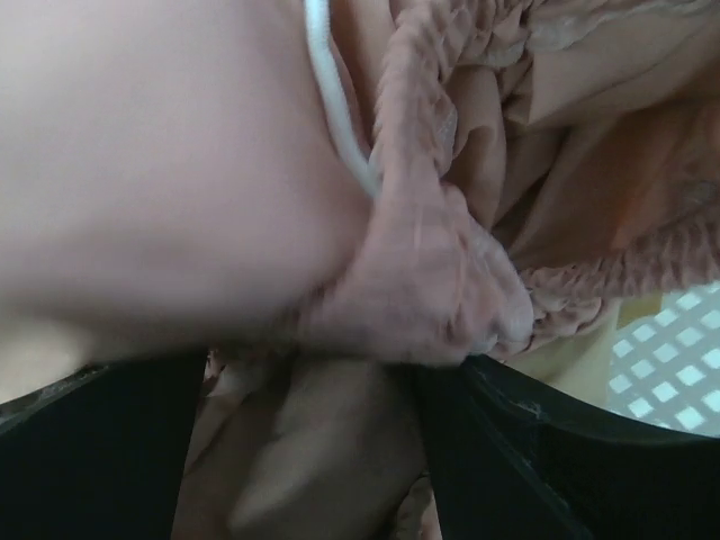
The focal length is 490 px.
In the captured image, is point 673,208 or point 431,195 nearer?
point 431,195

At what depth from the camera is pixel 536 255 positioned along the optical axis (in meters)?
0.154

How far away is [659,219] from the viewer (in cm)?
15.1

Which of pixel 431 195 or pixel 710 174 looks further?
pixel 710 174

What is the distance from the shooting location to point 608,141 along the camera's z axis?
14.9cm

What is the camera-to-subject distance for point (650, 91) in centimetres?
13.5

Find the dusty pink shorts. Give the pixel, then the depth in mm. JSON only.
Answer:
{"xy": [406, 282], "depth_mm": 92}

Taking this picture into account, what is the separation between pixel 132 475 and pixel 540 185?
13.4cm

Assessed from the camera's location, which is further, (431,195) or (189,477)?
(189,477)

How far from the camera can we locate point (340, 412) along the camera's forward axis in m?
0.114

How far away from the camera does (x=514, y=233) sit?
0.153 m

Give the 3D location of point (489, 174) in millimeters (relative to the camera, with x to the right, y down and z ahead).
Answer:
(33, -24, 126)

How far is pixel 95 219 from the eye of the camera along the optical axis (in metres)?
0.083

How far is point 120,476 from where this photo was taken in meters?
0.081

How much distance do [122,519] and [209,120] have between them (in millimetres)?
72

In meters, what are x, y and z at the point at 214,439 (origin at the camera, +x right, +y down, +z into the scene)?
(-0.038, 0.044, 0.123)

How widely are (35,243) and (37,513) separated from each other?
47 millimetres

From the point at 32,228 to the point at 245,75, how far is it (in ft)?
0.159
